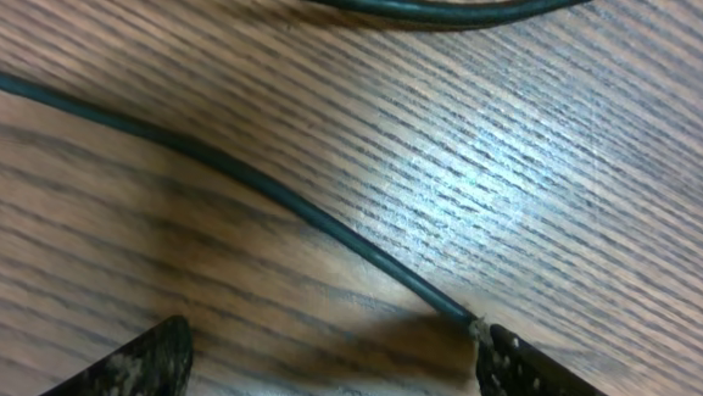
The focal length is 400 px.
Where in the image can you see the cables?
(314,219)

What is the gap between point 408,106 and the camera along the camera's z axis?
0.097 meters

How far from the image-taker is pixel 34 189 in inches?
3.58

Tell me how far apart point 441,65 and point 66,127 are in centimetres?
9.1

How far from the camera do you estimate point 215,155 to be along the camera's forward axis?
0.307 feet

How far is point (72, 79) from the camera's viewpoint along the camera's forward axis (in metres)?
0.090

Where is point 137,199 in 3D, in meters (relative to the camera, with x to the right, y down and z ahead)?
(-0.051, 0.000, 0.093)

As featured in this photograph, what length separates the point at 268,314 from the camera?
96 mm

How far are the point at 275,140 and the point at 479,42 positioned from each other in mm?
55

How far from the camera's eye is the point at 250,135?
0.094 meters

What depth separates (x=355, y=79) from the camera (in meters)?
0.095

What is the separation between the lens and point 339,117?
96 mm

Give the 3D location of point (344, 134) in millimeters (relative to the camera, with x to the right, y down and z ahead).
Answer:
(-2, -15, 96)

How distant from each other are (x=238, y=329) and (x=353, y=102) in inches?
2.45

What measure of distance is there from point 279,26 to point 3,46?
6.4 cm
